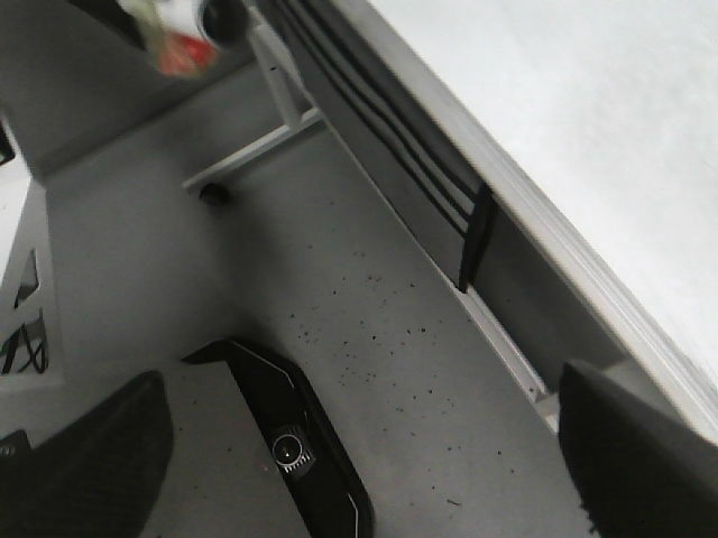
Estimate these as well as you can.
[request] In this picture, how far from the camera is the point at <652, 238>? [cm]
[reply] 26.3 cm from the camera.
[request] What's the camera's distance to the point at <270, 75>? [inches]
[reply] The point at <270, 75> sits about 41.0 in away.
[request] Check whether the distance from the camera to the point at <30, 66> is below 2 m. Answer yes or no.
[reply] Yes
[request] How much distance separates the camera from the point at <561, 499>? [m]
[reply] Roughly 0.985 m from the viewpoint.
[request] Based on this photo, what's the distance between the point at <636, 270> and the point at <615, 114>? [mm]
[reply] Around 76 mm.
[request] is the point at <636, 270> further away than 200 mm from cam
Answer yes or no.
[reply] Yes
